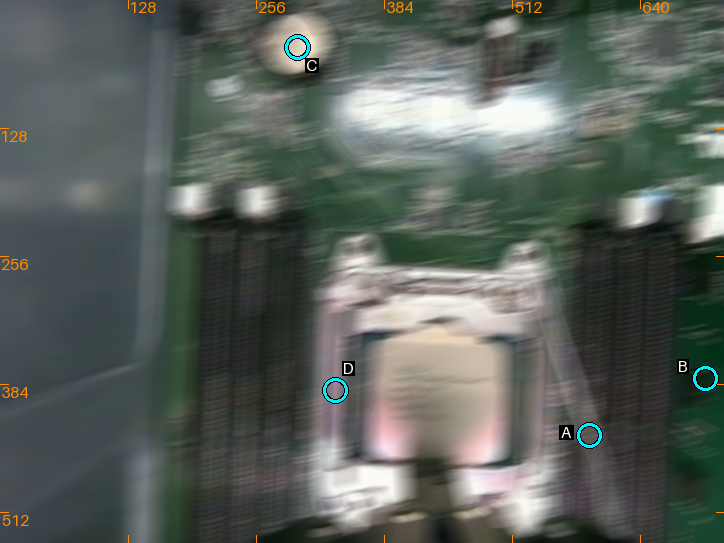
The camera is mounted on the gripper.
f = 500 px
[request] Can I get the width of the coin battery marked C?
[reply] approximately 23 millimeters
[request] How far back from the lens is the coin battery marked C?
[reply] approximately 160 millimeters
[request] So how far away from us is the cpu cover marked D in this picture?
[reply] approximately 163 millimeters
